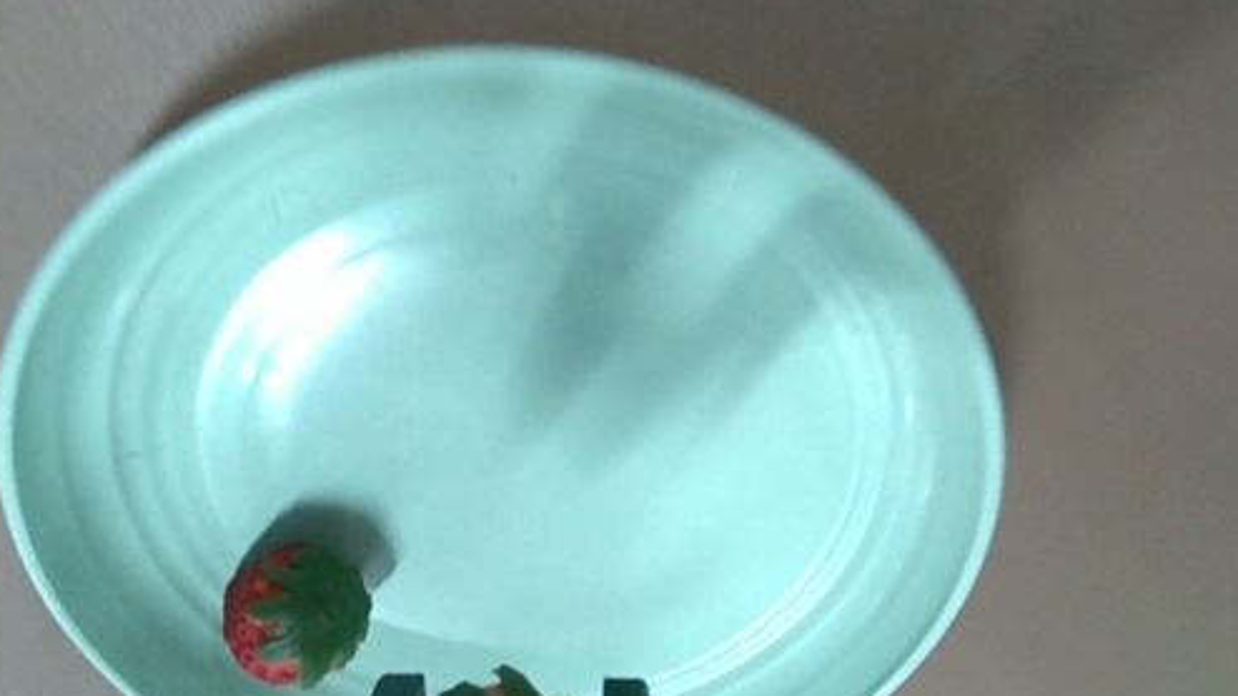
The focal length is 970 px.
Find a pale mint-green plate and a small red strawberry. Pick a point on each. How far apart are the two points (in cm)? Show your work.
Pale mint-green plate: pixel (540, 326), depth: about 19.7 cm
Small red strawberry: pixel (299, 602), depth: about 20.9 cm
Offset across the image: about 7.9 cm
Depth offset = 20.9 - 19.7 = 1.2 cm
Straight-line distance = sqrt(offset across the image^2 + depth offset^2) = sqrt(7.9^2 + 1.2^2) = 8.0 cm
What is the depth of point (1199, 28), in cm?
16.8
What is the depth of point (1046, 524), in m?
0.234
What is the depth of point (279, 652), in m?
0.207
